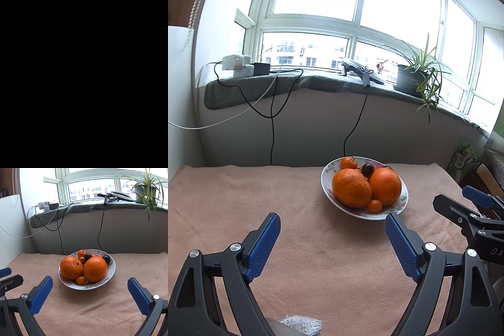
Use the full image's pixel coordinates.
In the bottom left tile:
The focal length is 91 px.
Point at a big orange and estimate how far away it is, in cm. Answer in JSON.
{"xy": [95, 268], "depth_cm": 22.4}
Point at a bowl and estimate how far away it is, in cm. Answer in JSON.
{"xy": [111, 268], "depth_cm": 26.3}
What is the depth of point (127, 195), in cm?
67.2
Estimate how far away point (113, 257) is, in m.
0.34
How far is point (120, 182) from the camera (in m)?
0.86
